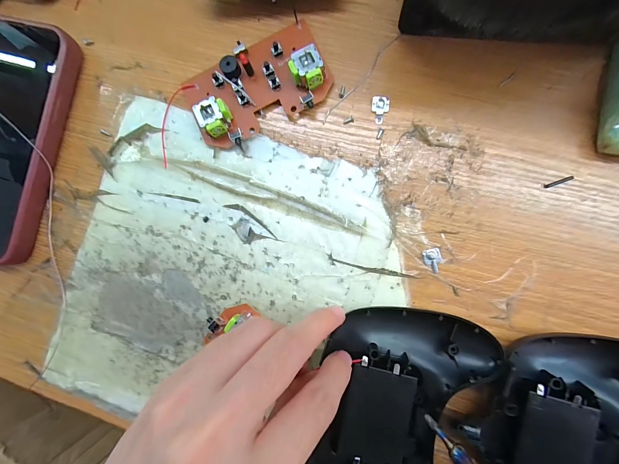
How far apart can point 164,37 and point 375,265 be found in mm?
211

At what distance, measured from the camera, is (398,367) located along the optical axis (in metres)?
0.159

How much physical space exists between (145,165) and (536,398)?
26.8 centimetres

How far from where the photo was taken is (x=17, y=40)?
23.5cm

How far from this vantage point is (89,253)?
199mm

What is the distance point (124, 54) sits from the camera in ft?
0.666

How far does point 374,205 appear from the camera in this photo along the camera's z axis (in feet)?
0.577

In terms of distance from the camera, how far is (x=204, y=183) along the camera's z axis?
0.190 meters

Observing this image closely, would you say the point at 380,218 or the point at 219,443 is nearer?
the point at 219,443

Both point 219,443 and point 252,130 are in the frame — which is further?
point 252,130

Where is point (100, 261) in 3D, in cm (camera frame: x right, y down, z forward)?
(-14.3, 2.0, 19.7)

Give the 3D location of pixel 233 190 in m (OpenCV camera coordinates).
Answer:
(-0.049, -0.027, 0.186)

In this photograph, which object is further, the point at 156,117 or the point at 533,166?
the point at 156,117

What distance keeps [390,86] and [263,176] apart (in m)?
0.097

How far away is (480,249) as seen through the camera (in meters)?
0.169

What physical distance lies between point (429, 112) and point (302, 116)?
7.9cm

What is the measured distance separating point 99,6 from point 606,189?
0.349 meters

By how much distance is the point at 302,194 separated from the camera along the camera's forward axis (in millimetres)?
182

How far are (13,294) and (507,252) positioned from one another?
0.327 meters

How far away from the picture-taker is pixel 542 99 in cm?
16.9

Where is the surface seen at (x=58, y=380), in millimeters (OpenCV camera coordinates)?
(-169, 100, 194)
